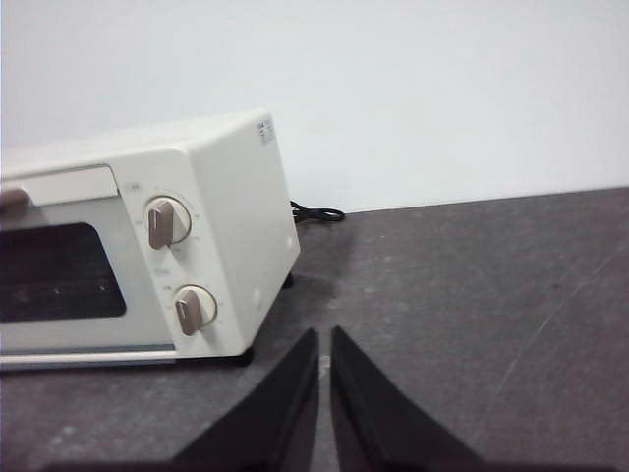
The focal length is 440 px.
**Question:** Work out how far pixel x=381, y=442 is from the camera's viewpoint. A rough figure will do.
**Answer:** 7 cm.

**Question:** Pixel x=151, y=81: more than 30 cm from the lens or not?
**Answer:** Yes.

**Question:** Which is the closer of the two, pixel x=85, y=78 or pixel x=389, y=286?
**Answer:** Pixel x=389, y=286.

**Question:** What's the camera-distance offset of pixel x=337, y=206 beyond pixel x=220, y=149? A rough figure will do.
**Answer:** 39 cm.

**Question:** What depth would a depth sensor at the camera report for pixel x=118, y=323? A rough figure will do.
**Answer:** 39 cm.

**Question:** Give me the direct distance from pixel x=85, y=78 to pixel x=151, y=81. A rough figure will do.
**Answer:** 11 cm.

